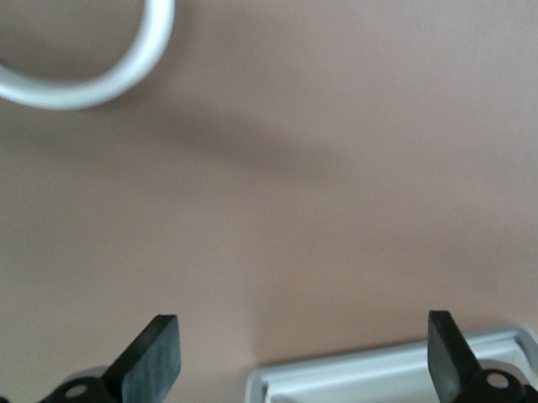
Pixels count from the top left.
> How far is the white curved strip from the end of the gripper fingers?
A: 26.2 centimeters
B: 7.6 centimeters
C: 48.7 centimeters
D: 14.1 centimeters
A
